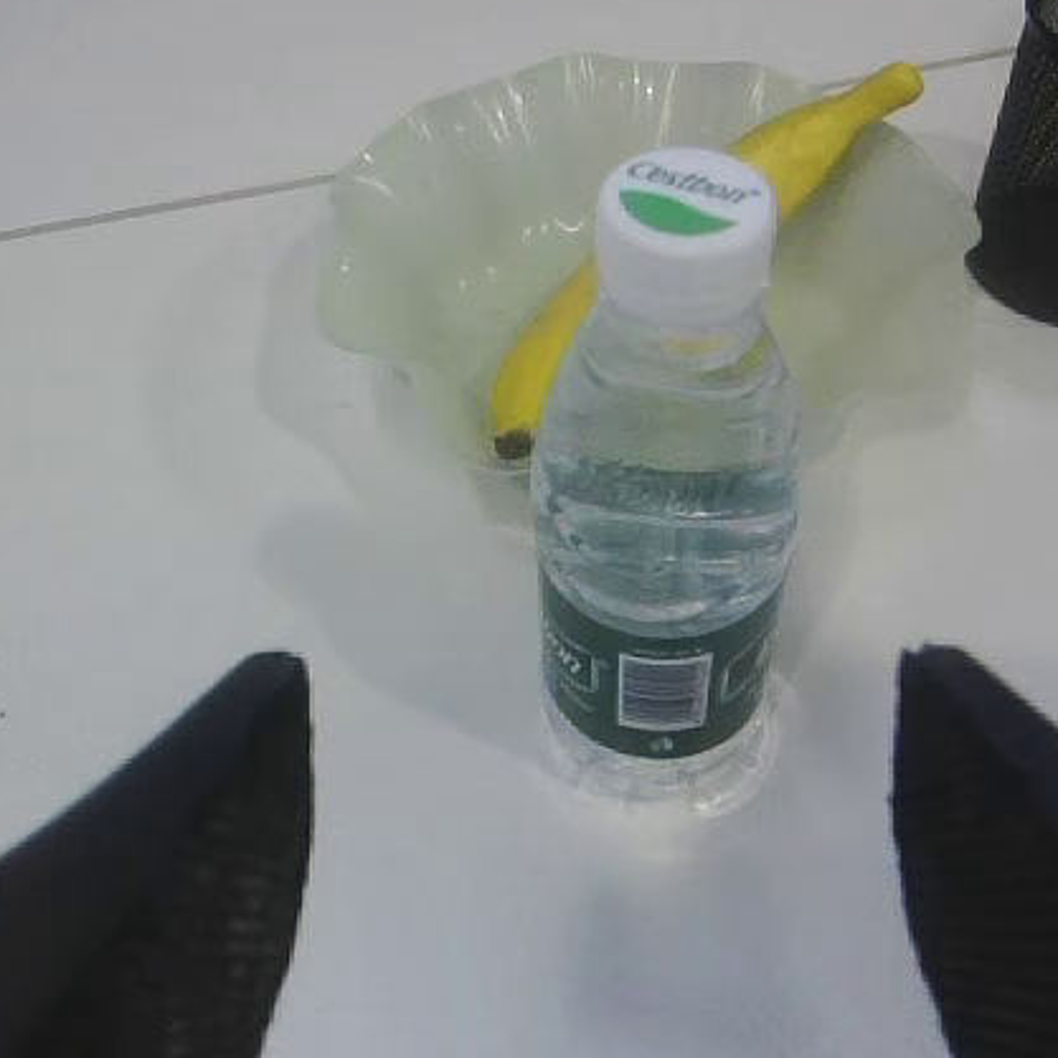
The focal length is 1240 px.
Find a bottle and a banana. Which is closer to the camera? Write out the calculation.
Bottle: pixel (666, 455), depth ~ 24.4 cm
Banana: pixel (795, 145), depth ~ 43.7 cm
Compare the depths: 24.4 < 43.7
Answer: bottle
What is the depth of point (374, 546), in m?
0.388
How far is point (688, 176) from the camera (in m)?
0.223
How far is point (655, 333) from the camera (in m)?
0.227
